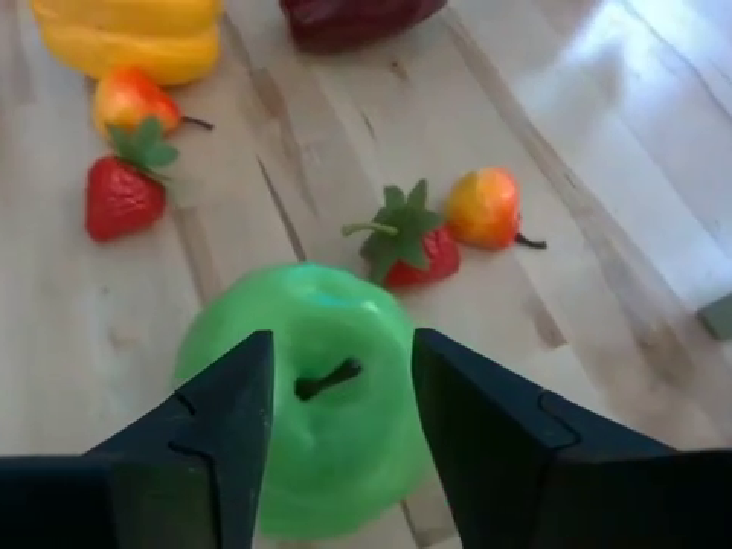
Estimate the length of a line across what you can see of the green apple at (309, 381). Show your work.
Physical size ≈ 6.9 cm
Edge pixels: (247, 273), (385, 511)
Size in the image = √((385 - 247)² + (511 - 273)²) = 275 px
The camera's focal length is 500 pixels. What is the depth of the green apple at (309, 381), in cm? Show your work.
Distance from the camera = focal length × physical size / size in the image = 500 × 6.9 / 275 = 12.5 cm
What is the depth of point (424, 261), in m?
0.18
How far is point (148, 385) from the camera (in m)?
0.18
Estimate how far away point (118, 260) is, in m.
0.20
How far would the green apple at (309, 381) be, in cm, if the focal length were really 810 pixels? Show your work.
Distance from the camera = focal length × physical size / size in the image = 810 × 6.9 / 275 = 20.3 cm
